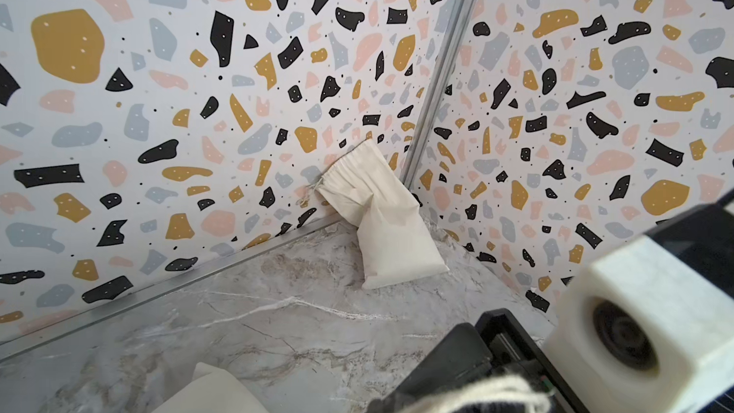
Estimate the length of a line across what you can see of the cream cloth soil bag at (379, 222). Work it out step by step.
Physical span: about 27.6 cm
Edge pixels: (347, 154), (407, 281)
Span in pixels = sqrt((407 - 347)^2 + (281 - 154)^2) = 140 px
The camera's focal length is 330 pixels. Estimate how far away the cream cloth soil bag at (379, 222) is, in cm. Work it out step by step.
Distance from the camera = focal length * physical span / span in pixels = 330 * 27.6 / 140 = 65.1 cm
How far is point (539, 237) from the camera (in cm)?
74.8
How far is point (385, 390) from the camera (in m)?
0.51
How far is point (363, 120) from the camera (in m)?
0.68
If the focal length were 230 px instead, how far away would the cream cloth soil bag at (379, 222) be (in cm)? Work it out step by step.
Distance from the camera = focal length * physical span / span in pixels = 230 * 27.6 / 140 = 45.3 cm
